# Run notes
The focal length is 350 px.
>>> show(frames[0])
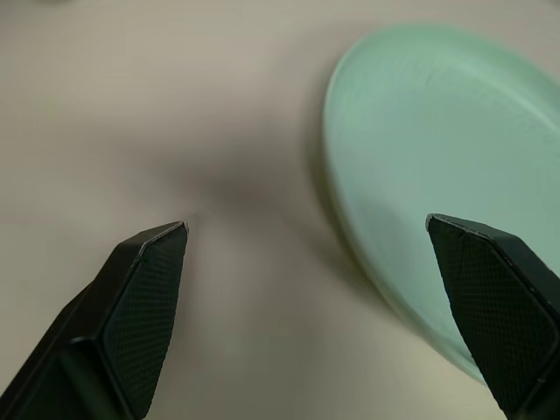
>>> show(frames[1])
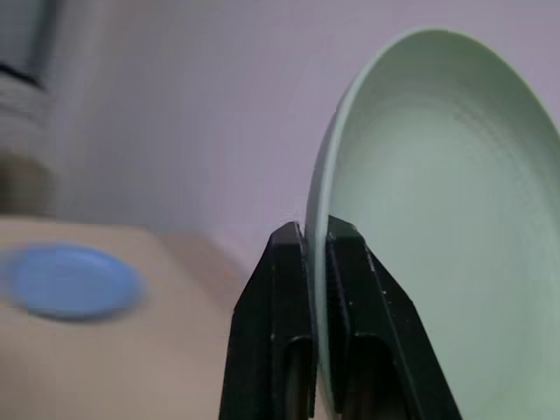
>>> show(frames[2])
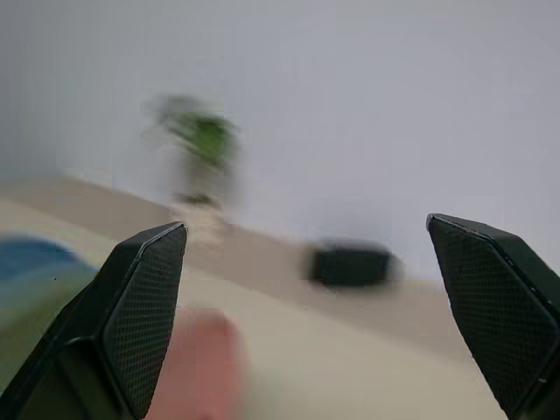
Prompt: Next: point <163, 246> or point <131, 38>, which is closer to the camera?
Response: point <163, 246>

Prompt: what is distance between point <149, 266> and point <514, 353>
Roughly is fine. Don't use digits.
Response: eight centimetres

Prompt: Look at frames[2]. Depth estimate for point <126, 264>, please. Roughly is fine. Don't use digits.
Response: seven centimetres

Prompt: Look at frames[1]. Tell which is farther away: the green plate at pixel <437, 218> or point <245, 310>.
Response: the green plate at pixel <437, 218>

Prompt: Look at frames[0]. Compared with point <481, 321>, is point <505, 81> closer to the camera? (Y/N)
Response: N

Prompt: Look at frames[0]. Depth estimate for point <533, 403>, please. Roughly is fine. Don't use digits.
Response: six centimetres

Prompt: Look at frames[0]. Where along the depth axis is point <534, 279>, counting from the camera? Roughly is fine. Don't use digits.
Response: six centimetres

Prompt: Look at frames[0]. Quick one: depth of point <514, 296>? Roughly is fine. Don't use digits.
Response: seven centimetres

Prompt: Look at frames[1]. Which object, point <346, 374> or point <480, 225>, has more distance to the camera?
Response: point <480, 225>

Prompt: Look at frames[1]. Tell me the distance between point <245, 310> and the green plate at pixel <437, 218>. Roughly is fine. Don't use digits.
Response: eleven centimetres

